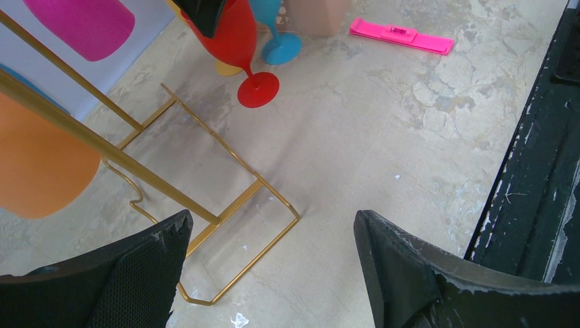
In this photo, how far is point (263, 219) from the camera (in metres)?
0.385

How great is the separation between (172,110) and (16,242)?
13.54 inches

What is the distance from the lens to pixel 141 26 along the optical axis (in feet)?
2.143

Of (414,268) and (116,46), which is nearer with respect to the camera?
(414,268)

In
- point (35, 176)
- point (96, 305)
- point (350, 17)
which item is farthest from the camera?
point (350, 17)

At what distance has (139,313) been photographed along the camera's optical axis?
9.9 cm

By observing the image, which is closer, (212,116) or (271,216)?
(271,216)

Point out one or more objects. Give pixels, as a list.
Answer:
- gold wire rack (172, 190)

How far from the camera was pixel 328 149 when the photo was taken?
40.4 centimetres

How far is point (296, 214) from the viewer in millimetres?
357

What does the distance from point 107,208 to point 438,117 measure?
514 millimetres

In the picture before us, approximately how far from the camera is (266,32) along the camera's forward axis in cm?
55.2

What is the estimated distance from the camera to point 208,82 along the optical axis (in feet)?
1.762

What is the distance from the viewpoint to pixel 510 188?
317 mm

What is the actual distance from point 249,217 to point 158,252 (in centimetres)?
28.3

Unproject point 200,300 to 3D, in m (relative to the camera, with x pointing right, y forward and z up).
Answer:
(-0.115, 0.360, -0.165)

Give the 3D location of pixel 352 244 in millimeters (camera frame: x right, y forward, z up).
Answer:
(67, 340, -90)

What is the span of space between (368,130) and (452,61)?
159 mm
